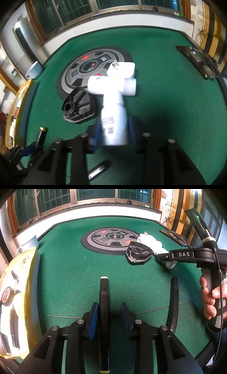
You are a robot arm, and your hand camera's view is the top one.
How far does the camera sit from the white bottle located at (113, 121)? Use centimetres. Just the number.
9.9
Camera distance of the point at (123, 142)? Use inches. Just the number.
3.4
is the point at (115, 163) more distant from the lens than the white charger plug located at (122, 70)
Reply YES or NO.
NO
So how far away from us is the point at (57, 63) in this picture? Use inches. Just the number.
12.4
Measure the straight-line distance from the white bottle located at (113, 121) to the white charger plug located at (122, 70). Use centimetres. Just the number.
9.5
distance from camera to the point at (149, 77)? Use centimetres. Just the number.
16.6
